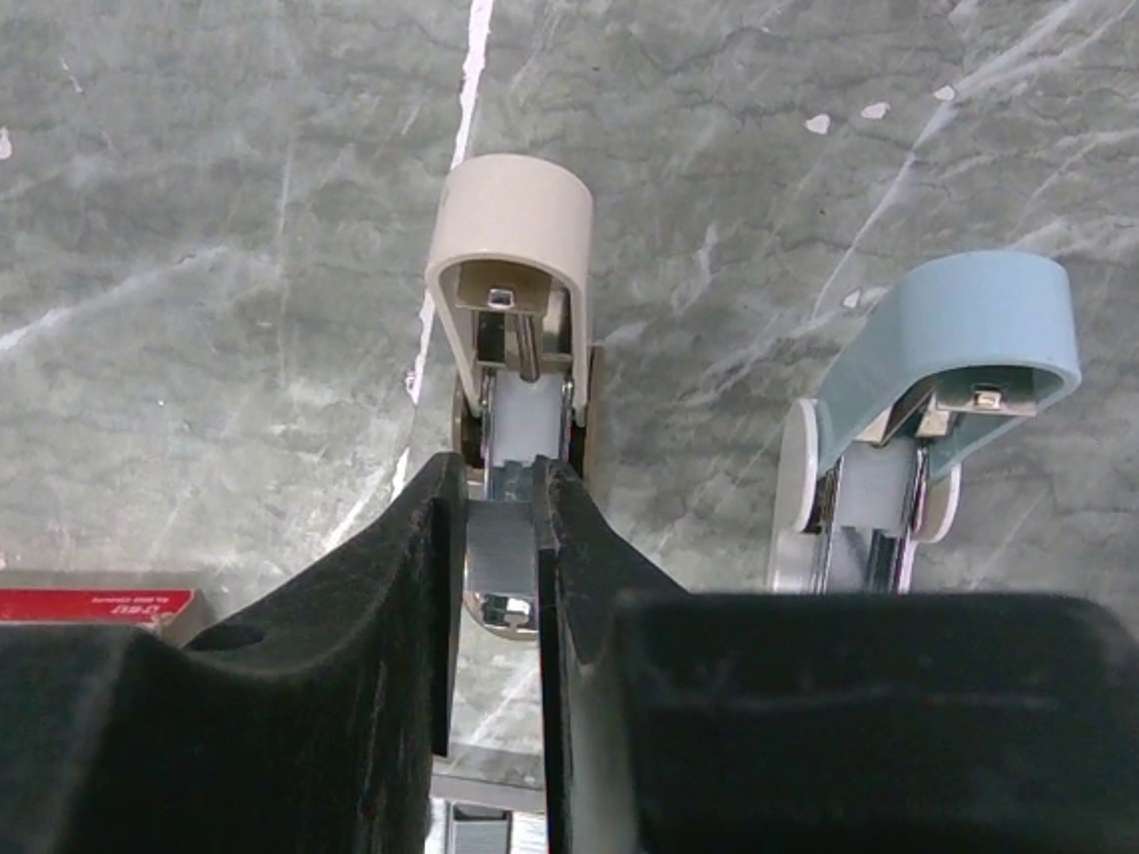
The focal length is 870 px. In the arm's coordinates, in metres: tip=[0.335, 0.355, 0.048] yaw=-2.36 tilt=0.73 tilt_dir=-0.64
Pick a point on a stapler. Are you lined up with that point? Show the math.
Stapler: pixel (958, 364)
Going straight down, the gripper lands at: (511, 465)
Offset right in the image ≈ 0.063 m
Offset up in the image ≈ 0.025 m
Image right, in the arm's axes = (cos(yaw), sin(yaw)) = (cos(-2.36), sin(-2.36)) = (-0.710, -0.704)
Image up, in the arm's axes = (-sin(yaw), cos(yaw)) = (0.704, -0.710)
Move = offset right * image right + offset up * image up = 0.063 * (-0.710, -0.704) + 0.025 * (0.704, -0.710) = (-0.027, -0.062) m
Target = tip + move = (0.335, 0.355) + (-0.027, -0.062) = (0.308, 0.293) m
Length of the move = sqrt((-0.027)^2 + (-0.062)^2) = 0.068 m
Lined up (within 0.02 m)? 0.068 >= 0.02, so no
